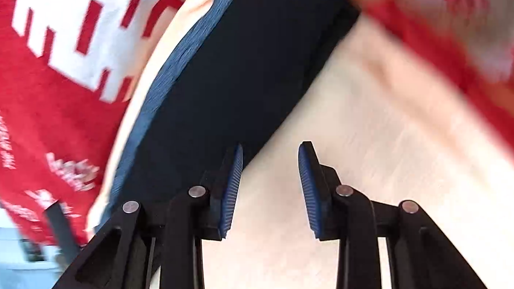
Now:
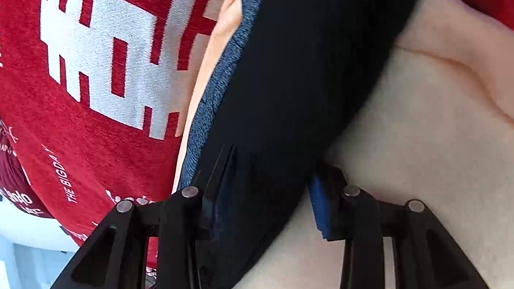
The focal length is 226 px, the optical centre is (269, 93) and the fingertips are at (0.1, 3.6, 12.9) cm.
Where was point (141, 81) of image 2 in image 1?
[107, 43]
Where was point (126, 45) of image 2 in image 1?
[102, 7]
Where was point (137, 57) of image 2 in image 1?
[109, 20]
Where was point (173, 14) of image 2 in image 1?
out of view
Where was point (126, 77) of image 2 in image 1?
[94, 37]
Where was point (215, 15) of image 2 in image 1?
out of view
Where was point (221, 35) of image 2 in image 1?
[187, 13]
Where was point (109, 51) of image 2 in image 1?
[83, 10]
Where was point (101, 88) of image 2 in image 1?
[66, 45]
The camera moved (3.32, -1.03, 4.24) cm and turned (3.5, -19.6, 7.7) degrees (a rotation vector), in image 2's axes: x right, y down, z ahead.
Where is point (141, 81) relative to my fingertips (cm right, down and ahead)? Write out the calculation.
In image 1: (107, 43)
Lens distortion: too large to triangulate
Depth ≈ 24.3 cm
Right of the camera ≈ -15.6 cm
Down from the camera ≈ -1.4 cm
Offset = (right, down, depth) − fingertips = (-15.6, -1.4, 24.3) − (0.1, 3.6, 12.9) = (-15.7, -5.0, 11.4) cm
Between the fingers? no
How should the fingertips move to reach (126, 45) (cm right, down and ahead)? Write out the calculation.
In image 1: (102, 7)
Lens distortion: too large to triangulate
Depth ≈ 21.7 cm
Right of the camera ≈ -16.4 cm
Down from the camera ≈ -5.4 cm
Offset = (right, down, depth) − fingertips = (-16.4, -5.4, 21.7) − (0.1, 3.6, 12.9) = (-16.5, -9.0, 8.8) cm
Between the fingers? no
